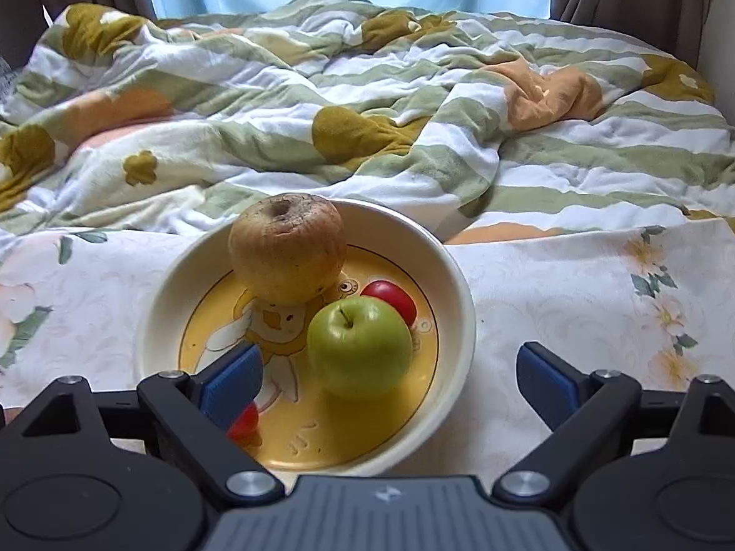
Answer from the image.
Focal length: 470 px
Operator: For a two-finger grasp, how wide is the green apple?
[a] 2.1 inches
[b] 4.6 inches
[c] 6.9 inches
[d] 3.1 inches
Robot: a
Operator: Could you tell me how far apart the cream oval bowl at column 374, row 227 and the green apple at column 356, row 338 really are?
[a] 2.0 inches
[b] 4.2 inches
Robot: b
